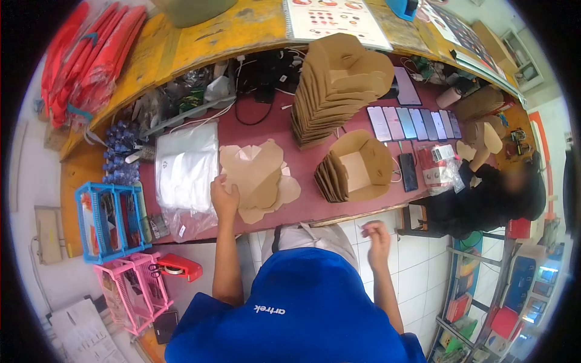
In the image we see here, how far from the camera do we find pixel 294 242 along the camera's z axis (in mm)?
477

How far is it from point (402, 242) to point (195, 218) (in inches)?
63.73

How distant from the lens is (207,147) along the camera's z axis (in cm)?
65.4

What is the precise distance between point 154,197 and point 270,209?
54.5 cm

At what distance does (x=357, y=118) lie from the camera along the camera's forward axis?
714mm

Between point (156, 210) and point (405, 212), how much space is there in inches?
62.65

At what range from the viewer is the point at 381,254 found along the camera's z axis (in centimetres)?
38.4

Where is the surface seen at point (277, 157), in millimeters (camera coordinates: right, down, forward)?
(-62, -121, 666)

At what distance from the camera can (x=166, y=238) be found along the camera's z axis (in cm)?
65.1

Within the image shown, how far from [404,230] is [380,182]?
48.07 inches

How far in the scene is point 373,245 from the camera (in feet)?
1.290

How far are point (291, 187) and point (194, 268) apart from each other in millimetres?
535

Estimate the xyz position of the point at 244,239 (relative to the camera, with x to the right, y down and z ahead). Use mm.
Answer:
(-363, 358, 1306)

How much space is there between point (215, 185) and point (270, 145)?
26.0cm

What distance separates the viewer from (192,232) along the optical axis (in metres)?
0.666

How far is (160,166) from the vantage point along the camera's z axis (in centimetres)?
63.7

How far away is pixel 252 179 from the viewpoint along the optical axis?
66.1cm

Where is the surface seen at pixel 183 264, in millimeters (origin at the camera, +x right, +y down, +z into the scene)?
(-484, 323, 661)
